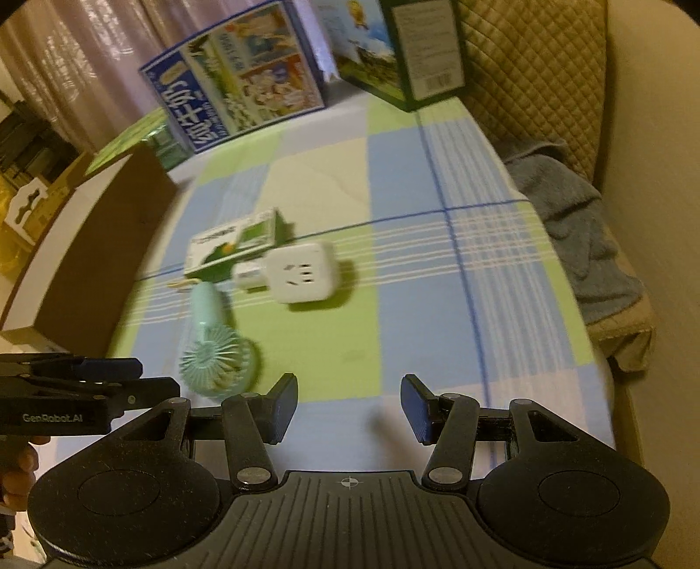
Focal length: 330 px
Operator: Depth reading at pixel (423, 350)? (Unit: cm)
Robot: Around 24.1cm
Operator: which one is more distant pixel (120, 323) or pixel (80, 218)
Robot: Pixel (80, 218)
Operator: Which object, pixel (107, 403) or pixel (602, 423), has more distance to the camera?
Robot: Pixel (602, 423)
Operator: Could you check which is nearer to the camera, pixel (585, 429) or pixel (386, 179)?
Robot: Pixel (585, 429)
